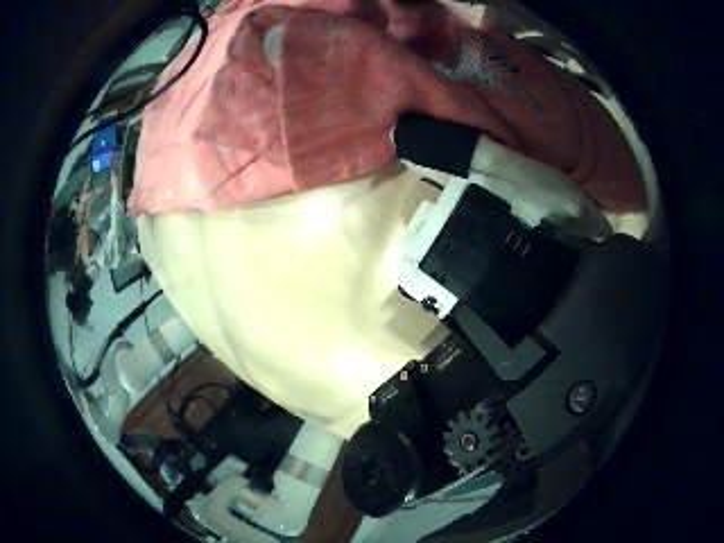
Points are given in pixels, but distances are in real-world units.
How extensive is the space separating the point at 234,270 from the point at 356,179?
0.124 meters

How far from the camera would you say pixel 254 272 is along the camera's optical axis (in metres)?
0.117

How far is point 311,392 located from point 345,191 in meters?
0.217

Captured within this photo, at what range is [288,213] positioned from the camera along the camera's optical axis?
8.9cm

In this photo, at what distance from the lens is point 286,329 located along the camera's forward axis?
0.431 feet

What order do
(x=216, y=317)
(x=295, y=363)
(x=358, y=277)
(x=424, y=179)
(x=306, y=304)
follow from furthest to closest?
(x=216, y=317) > (x=295, y=363) > (x=306, y=304) > (x=358, y=277) > (x=424, y=179)

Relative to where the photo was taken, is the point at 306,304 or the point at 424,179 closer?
the point at 424,179

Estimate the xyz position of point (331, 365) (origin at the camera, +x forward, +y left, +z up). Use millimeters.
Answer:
(133, 22, -84)

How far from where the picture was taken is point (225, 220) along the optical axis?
108mm

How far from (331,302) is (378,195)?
6.7cm

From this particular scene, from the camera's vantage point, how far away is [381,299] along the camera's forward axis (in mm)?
93

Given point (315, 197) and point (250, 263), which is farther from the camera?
point (250, 263)

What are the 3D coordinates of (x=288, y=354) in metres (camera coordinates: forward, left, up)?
(0.148, 0.066, -0.085)

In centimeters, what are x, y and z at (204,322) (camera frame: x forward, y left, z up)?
(21.2, 25.2, -9.2)

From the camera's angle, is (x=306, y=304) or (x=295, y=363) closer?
(x=306, y=304)

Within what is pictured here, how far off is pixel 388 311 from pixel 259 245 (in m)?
0.094

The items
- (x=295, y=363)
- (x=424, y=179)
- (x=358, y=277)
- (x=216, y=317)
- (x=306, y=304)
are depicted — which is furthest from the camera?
(x=216, y=317)

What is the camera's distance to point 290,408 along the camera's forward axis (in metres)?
0.240

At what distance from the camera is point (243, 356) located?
0.199 m

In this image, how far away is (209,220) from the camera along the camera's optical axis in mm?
115

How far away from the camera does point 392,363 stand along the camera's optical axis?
11.0 centimetres

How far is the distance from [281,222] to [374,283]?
6.4 centimetres

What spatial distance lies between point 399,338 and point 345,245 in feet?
0.215
